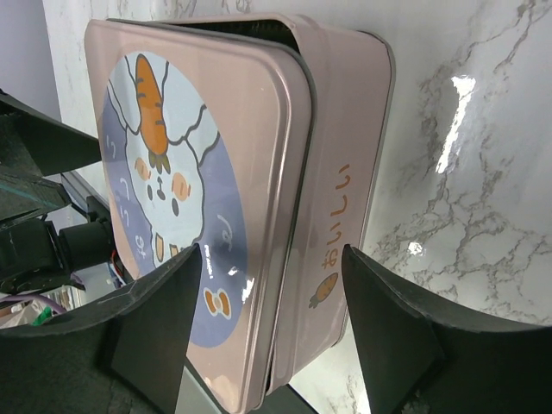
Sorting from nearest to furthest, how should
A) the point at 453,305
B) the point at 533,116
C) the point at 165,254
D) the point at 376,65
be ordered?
the point at 453,305, the point at 533,116, the point at 376,65, the point at 165,254

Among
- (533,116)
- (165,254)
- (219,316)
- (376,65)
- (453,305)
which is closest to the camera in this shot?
(453,305)

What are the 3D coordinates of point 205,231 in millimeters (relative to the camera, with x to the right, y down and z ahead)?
(-31, 11, 151)

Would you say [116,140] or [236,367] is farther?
[116,140]

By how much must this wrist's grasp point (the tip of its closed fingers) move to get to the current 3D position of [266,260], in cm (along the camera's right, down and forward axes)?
(-0.1, -0.1, -2.5)

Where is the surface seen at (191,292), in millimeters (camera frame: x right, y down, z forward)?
(-33, 34, 133)

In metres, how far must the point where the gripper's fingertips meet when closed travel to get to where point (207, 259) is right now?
0.030

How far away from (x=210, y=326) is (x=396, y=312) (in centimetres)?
10.8

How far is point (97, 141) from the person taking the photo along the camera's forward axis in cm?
24.8

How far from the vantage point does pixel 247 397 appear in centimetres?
15.4

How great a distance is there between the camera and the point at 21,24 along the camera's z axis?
57.7cm

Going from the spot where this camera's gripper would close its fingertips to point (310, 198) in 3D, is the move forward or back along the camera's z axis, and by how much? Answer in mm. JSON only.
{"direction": "back", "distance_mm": 22}

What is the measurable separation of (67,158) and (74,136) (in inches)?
0.72

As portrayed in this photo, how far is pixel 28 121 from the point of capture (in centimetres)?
23.2

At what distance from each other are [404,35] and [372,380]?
133mm

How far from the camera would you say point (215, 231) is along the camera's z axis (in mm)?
145

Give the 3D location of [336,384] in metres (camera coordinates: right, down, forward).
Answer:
(0.040, 0.114, 0.217)

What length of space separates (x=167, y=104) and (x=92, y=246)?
380mm

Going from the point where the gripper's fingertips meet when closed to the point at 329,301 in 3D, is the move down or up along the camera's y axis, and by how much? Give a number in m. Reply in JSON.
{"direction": "down", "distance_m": 0.026}

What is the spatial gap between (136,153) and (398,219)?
5.78 inches

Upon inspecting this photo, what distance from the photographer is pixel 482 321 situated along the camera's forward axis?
69 mm

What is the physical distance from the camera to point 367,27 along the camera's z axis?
0.150m

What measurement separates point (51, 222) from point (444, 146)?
0.480 m

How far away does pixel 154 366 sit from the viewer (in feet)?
0.304

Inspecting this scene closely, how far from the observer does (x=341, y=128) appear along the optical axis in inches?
5.03

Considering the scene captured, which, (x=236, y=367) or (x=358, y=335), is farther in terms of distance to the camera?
(x=236, y=367)
